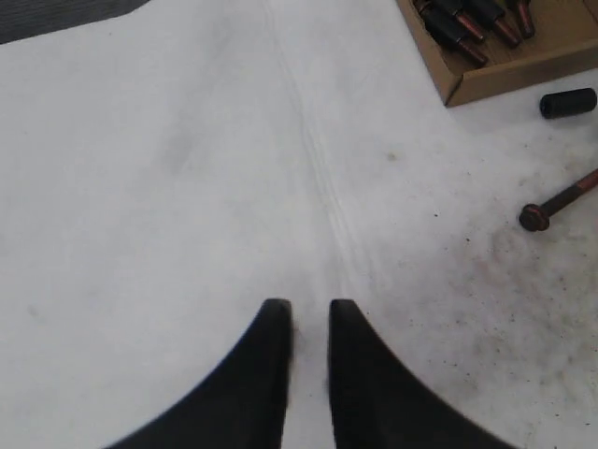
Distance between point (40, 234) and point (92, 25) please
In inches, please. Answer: My estimate is 7.3 inches.
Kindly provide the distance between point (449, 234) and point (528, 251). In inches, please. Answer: Just about 2.1 inches.
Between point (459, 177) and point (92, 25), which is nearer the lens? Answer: point (459, 177)
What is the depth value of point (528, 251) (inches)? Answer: It's roughly 12.5 inches from the lens.
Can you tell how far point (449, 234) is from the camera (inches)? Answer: The depth is 12.7 inches.
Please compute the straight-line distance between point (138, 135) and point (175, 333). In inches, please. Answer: roughly 6.1 inches
